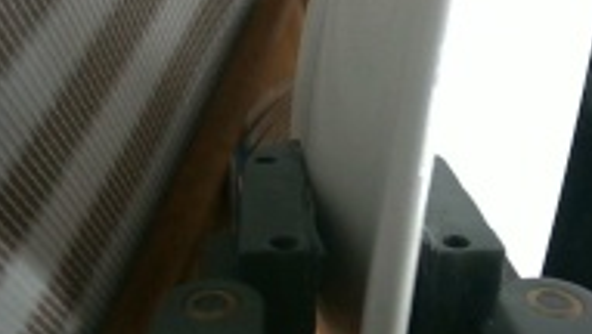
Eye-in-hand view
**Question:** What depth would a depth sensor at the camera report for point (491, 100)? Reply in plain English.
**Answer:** In camera coordinates, point (491, 100) has a depth of 208 mm.

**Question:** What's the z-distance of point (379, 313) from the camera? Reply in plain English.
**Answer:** The distance between the lens and point (379, 313) is 71 mm.

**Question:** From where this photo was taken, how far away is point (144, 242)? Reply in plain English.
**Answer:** Point (144, 242) sits 146 mm from the camera.

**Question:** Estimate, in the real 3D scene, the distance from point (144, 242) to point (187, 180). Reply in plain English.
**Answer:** The estimated distance from point (187, 180) to point (144, 242) is 17 mm.

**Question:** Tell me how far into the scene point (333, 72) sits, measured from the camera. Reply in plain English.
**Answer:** The depth of point (333, 72) is 87 mm.

